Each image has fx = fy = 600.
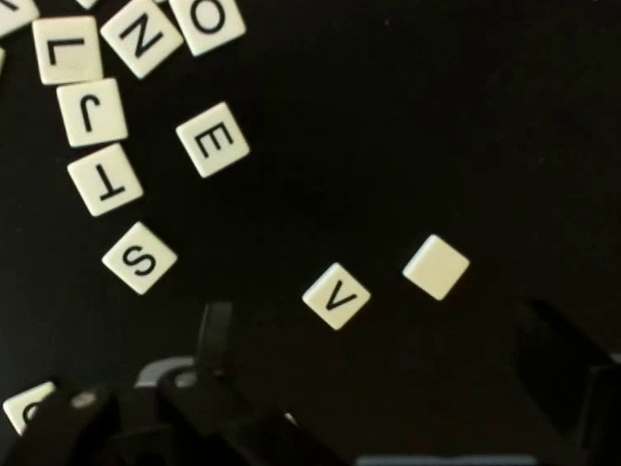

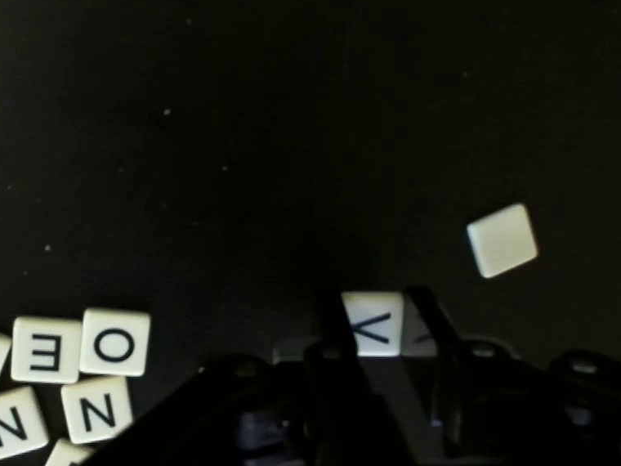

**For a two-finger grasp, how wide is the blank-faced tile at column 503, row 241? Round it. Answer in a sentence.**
A grasp on the blank-faced tile at column 503, row 241 requires a jaw opening of about 2 centimeters.

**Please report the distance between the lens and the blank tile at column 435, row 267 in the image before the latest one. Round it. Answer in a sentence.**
From where the picture was taken, the blank tile at column 435, row 267 in the image before the latest one is about 23 centimeters away.

